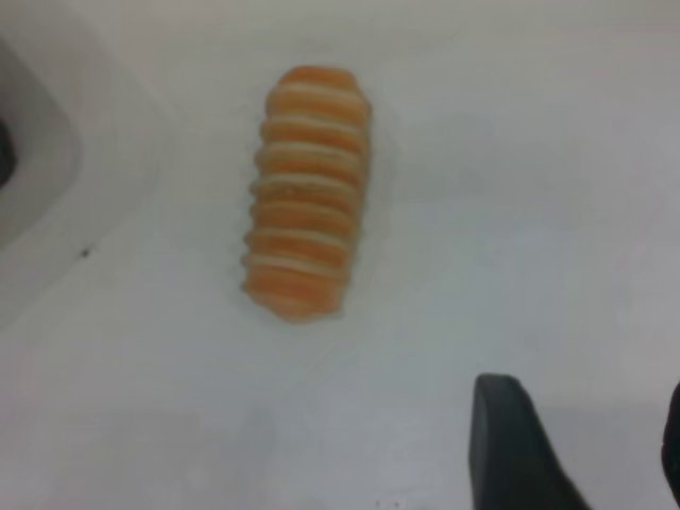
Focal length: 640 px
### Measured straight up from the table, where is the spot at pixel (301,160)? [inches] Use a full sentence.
Measured up from the table, the spot at pixel (301,160) is at 1.6 in.

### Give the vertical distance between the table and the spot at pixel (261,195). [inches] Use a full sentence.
Relative to the table, the height of the spot at pixel (261,195) is 1.5 in.

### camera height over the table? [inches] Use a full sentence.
The camera is 14.2 in above the table.

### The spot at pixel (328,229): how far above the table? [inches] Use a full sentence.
The spot at pixel (328,229) is 1.5 in above the table.

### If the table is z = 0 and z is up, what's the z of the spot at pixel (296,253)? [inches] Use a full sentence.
The spot at pixel (296,253) is 1.7 in above the table.

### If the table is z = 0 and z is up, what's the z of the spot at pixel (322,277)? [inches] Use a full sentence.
Measured up from the table, the spot at pixel (322,277) is at 1.4 in.

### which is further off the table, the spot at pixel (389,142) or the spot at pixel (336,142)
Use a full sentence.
The one that's higher is the spot at pixel (336,142).

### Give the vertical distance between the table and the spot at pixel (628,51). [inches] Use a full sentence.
Measured up from the table, the spot at pixel (628,51) is at 0.0 in.

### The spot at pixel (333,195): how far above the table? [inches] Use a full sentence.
Measured up from the table, the spot at pixel (333,195) is at 1.5 in.

